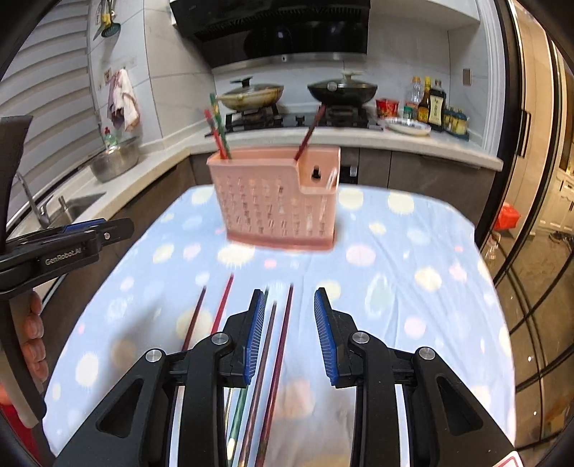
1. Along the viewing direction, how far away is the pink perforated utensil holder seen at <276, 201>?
30.4 cm
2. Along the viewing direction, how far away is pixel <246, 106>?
86.6 cm
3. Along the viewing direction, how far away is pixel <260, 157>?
33.0 cm
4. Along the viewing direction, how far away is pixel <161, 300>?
28.7 cm
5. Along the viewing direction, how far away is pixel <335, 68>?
94.6 cm
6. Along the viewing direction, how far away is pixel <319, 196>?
28.8 cm
